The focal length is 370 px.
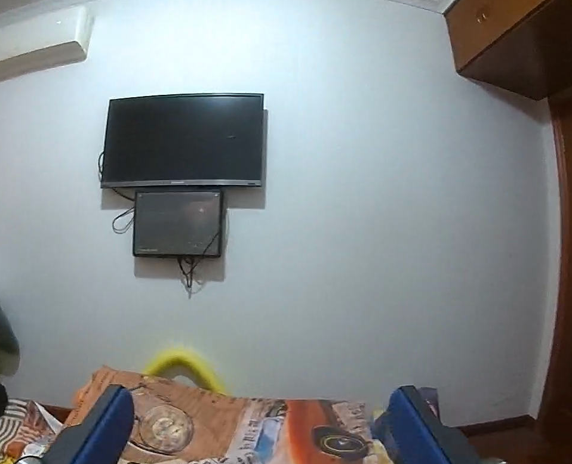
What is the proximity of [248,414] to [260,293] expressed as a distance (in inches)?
28.65

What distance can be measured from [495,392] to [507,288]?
0.606 m

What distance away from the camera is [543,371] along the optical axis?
1708mm

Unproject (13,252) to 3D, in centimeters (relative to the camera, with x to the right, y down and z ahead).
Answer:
(-137.7, 4.7, 150.7)

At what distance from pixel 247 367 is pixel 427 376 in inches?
36.48

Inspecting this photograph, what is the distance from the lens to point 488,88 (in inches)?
72.13

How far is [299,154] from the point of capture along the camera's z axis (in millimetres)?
1688

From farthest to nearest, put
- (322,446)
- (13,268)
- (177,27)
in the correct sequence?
(177,27) → (13,268) → (322,446)

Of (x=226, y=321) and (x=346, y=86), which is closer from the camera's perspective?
(x=226, y=321)

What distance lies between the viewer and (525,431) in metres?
1.668

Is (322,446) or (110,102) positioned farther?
(110,102)

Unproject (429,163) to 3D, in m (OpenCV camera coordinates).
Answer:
(0.720, -0.367, 1.753)

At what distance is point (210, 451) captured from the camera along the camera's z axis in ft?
2.264

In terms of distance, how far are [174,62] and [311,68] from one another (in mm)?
679

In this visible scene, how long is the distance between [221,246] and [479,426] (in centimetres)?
176.2

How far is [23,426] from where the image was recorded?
32.96 inches

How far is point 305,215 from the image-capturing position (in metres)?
1.670

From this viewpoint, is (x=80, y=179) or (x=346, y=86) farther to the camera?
(x=346, y=86)

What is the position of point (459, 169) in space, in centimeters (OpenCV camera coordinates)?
(90.5, -35.7, 177.2)

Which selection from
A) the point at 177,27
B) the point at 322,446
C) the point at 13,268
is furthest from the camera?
the point at 177,27

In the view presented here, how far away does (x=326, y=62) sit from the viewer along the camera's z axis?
1737mm

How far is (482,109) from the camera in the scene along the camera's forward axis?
1.817 m

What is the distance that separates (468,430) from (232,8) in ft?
8.732
